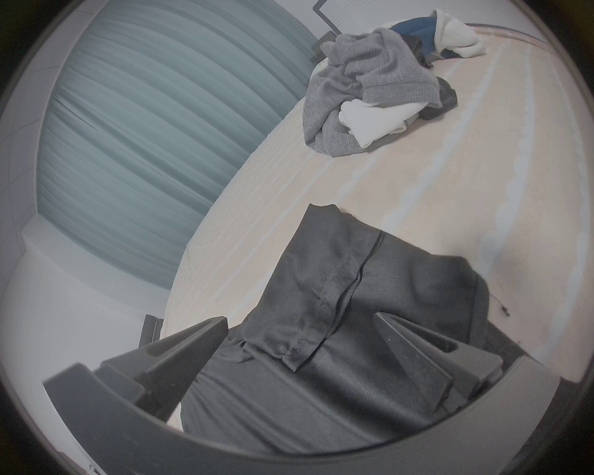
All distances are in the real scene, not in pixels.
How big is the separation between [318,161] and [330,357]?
278mm

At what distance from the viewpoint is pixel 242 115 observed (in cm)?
103.9

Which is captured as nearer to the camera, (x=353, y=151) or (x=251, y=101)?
(x=353, y=151)

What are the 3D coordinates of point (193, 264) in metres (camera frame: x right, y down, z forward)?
(-0.462, 0.121, 0.645)

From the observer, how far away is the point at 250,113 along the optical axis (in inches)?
40.98

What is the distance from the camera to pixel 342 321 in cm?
10.6

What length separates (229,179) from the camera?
133.2cm

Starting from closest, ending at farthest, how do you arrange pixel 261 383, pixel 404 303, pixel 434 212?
pixel 404 303 → pixel 434 212 → pixel 261 383

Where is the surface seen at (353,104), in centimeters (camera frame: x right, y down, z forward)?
(7.8, -18.2, 17.3)

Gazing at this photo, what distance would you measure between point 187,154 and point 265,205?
129.2 centimetres

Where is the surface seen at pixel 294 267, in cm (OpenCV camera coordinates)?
(-0.2, 2.8, 15.2)

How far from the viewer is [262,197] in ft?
1.243

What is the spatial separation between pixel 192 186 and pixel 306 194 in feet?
4.774

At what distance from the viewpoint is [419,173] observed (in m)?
0.124

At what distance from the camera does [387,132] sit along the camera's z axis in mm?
152

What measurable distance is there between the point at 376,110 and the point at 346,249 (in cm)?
17.1

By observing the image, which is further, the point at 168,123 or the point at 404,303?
the point at 168,123

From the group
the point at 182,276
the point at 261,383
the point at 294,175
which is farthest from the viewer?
the point at 182,276

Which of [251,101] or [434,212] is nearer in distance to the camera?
[434,212]

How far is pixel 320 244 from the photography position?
14.0 centimetres

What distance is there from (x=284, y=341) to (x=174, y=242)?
1958mm

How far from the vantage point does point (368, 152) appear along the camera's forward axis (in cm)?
18.7

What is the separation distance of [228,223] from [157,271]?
81.84 inches
